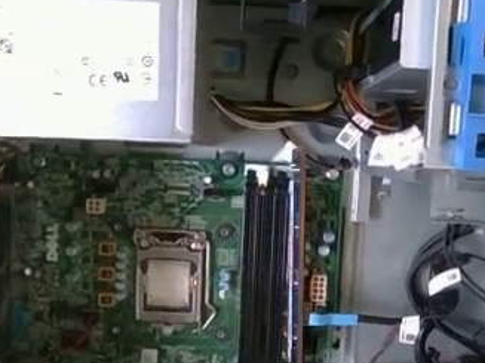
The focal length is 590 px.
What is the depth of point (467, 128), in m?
0.25
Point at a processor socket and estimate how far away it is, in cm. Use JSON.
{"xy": [171, 255], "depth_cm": 41.1}
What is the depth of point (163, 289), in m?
0.41
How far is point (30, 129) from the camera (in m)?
0.26
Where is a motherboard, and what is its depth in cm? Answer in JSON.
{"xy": [128, 240], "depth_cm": 41.3}
